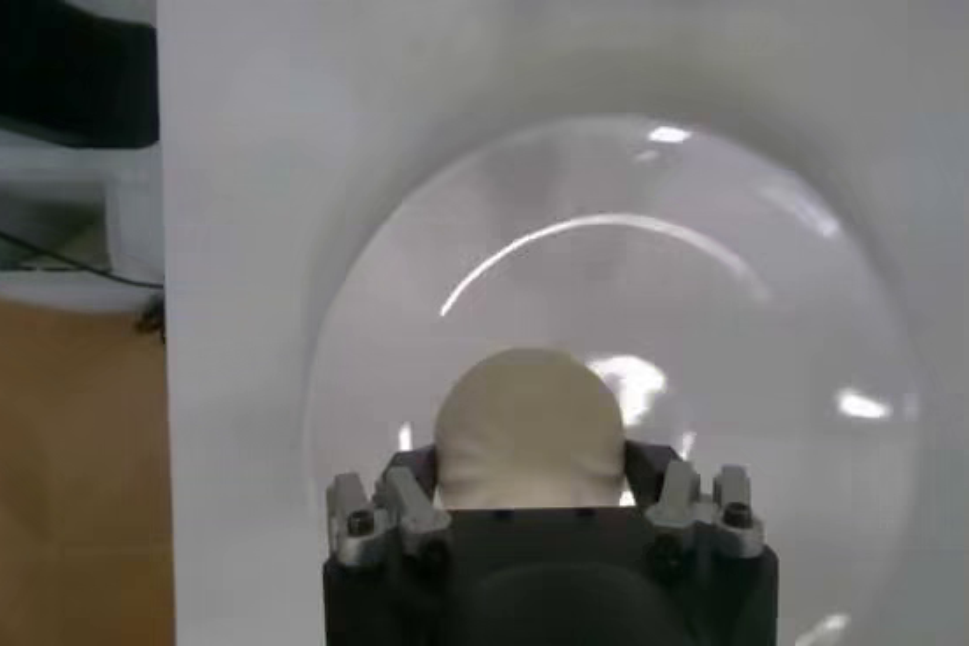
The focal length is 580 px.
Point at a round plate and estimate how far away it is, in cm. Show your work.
Position in the image: (613, 241)
Edges: (359, 258), (915, 444)
Apparent size = √((915 − 359)² + (444 − 258)²) = 586 px
Actual size ≈ 31.2 cm
Depth = focal length × actual size ÷ apparent size = 580 × 31.2 ÷ 586 = 30.9 cm
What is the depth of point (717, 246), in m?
0.32
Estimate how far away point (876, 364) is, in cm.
31.2
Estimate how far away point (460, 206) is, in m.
0.30
